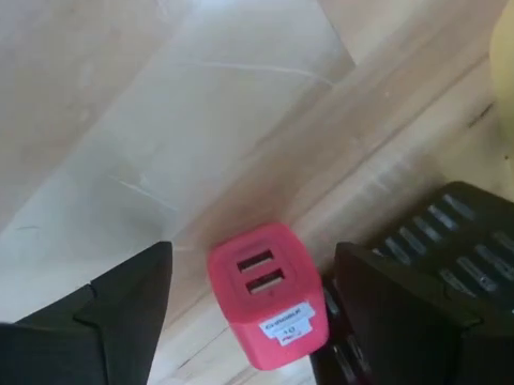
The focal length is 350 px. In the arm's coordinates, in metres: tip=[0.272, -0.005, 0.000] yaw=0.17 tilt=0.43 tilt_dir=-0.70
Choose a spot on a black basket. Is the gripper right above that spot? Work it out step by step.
Black basket: pixel (446, 257)
Spot straight below the gripper: (239, 220)
Error right in the image ≈ 0.068 m
Error up in the image ≈ -0.011 m
Image right, in the arm's axes = (cos(yaw), sin(yaw)) = (cos(0.17), sin(0.17)) = (0.986, 0.169)
Image up, in the arm's axes = (-sin(yaw), cos(yaw)) = (-0.169, 0.986)
Move = error right * image right + error up * image up = 0.068 * (0.986, 0.169) + (-0.011) * (-0.169, 0.986) = (0.069, 0.001) m
Target = tip + move = (0.272, -0.005) + (0.069, 0.001) = (0.341, -0.004) m
Length of the move = sqrt(0.069^2 + 0.001^2) = 0.069 m
Lined up (within 0.02 m)? 0.069 >= 0.02, so no
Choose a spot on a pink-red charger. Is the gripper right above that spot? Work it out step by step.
Pink-red charger: pixel (263, 294)
Spot straight below the gripper: (239, 220)
Error right in the image ≈ 0.000 m
Error up in the image ≈ -0.011 m
Image right, in the arm's axes = (cos(yaw), sin(yaw)) = (cos(0.17), sin(0.17)) = (0.986, 0.169)
Image up, in the arm's axes = (-sin(yaw), cos(yaw)) = (-0.169, 0.986)
Move = error right * image right + error up * image up = 0.000 * (0.986, 0.169) + (-0.011) * (-0.169, 0.986) = (0.002, -0.011) m
Target = tip + move = (0.272, -0.005) + (0.002, -0.011) = (0.274, -0.016) m
Length of the move = sqrt(0.002^2 + (-0.011)^2) = 0.011 m
Lined up (within 0.02 m)? 0.011 < 0.02, so yes
